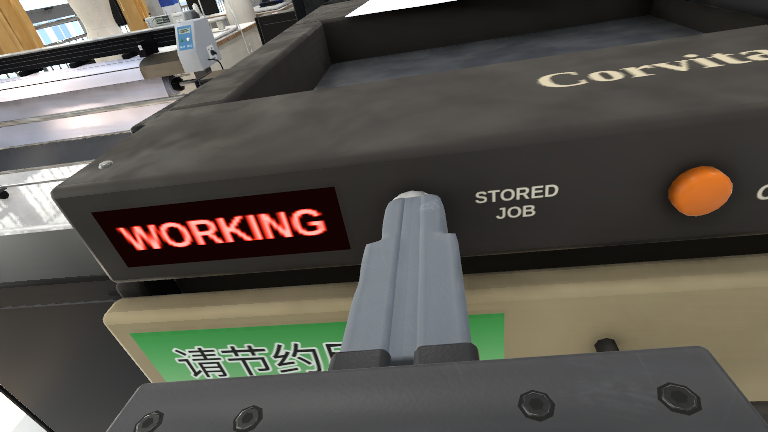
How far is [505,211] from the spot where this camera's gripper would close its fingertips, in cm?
3.7

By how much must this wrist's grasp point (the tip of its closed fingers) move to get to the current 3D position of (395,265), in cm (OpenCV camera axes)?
(-1.0, 0.8, -4.4)

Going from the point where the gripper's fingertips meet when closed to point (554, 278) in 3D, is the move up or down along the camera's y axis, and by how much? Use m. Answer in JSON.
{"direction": "down", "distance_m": 0.021}

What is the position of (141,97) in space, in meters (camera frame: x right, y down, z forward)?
(-1.510, -0.738, 2.515)

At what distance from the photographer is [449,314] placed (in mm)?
88

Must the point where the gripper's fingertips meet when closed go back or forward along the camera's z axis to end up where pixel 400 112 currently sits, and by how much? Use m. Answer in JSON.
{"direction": "forward", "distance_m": 0.029}

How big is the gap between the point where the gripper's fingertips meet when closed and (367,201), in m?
0.025

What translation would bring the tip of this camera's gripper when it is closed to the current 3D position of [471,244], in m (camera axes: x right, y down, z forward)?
(0.024, 0.007, 0.019)

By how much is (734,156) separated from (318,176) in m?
0.150

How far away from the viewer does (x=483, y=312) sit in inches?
6.65

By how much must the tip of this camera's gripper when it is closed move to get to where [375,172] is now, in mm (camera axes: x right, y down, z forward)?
(-17, -22, 3)

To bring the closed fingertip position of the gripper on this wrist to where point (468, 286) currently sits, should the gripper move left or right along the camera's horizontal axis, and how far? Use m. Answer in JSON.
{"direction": "right", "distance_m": 0.022}

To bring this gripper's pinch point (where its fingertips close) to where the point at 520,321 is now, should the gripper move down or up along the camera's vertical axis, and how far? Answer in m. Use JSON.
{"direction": "down", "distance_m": 0.040}

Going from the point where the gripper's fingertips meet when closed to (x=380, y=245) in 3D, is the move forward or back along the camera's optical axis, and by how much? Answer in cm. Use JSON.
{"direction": "back", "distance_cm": 3.4}

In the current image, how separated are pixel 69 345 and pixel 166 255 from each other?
0.355 metres

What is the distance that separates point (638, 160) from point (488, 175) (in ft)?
0.173

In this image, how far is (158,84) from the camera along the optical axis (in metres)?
2.465

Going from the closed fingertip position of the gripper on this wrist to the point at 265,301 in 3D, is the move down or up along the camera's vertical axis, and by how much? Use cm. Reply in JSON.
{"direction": "down", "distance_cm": 3.4}

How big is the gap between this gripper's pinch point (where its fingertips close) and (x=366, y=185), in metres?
0.027

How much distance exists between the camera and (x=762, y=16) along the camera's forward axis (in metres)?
0.299
